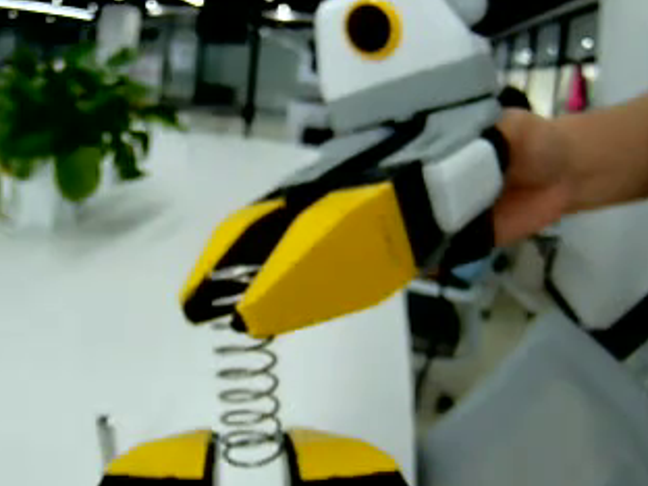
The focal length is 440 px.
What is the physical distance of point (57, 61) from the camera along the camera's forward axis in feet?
1.72

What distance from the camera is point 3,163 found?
1.725ft

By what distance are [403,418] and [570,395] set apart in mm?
164

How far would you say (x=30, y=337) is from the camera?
14.20 inches

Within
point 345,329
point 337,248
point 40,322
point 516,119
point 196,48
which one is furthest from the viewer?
point 196,48

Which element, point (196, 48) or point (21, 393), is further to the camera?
point (196, 48)

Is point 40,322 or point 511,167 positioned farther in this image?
point 40,322

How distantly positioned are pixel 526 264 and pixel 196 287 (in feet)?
8.86

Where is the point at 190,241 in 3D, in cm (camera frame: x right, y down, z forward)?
(-20.9, -0.1, 66.9)

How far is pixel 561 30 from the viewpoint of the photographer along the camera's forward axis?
3920 millimetres

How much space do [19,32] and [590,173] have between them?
622.9cm

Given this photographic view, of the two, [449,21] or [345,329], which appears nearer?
[449,21]

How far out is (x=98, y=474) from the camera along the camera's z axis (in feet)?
0.81

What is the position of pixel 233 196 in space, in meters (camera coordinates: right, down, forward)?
(-0.195, -0.102, 0.943)

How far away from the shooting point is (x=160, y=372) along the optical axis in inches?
14.63

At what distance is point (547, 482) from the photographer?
233 millimetres

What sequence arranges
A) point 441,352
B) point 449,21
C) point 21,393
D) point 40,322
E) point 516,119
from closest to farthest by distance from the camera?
point 449,21, point 516,119, point 21,393, point 40,322, point 441,352

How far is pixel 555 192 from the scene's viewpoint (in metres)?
0.21

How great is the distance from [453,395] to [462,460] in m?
1.34

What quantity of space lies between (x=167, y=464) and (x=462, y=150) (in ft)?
0.39

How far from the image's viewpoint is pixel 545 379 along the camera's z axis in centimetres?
28.2

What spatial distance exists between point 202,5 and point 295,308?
566.3 cm

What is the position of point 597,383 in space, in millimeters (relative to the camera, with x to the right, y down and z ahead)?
(185, 92, 243)
